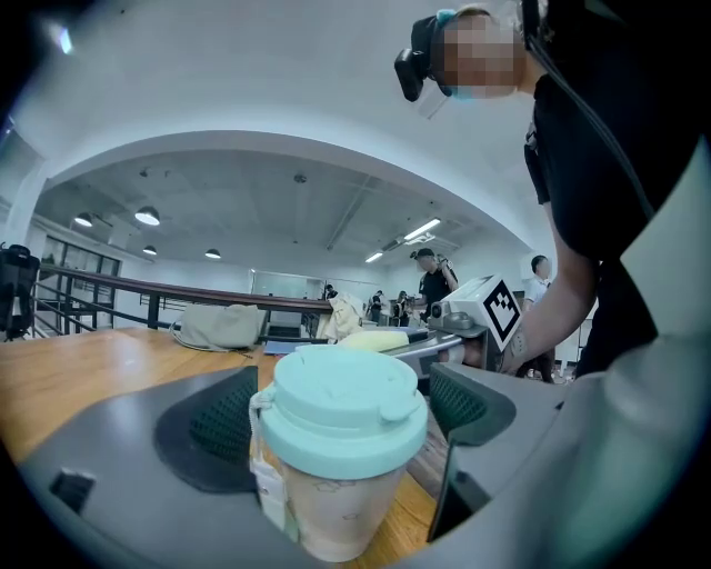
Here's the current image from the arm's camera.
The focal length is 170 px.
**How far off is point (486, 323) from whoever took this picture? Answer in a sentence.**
Measured from the camera, point (486, 323) is 0.14 metres away.

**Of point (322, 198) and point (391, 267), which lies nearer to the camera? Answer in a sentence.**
Between point (322, 198) and point (391, 267), the one closer to the camera is point (322, 198).

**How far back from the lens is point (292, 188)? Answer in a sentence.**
The distance between the lens and point (292, 188) is 3.19 metres.

